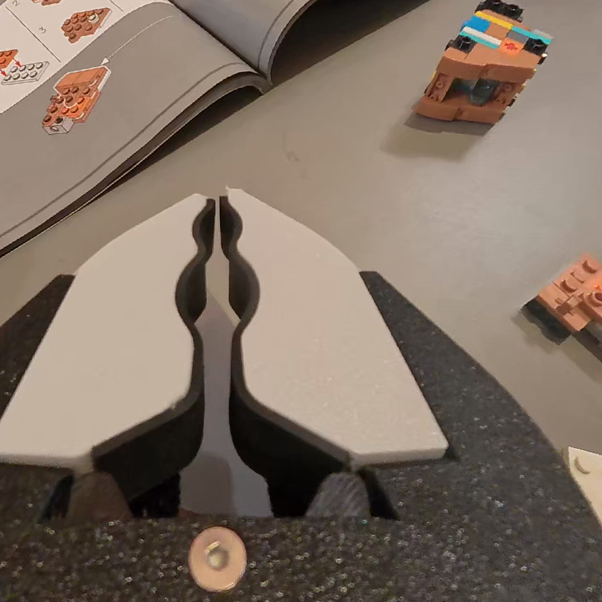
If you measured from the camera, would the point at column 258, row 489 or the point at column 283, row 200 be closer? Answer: The point at column 258, row 489 is closer.
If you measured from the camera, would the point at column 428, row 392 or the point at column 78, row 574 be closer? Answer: The point at column 78, row 574 is closer.
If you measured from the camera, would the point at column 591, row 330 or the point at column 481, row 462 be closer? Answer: The point at column 481, row 462 is closer.
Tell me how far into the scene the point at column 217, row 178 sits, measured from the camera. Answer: Depth: 19.4 centimeters.
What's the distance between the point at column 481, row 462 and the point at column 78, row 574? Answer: Estimated: 5.1 centimeters.
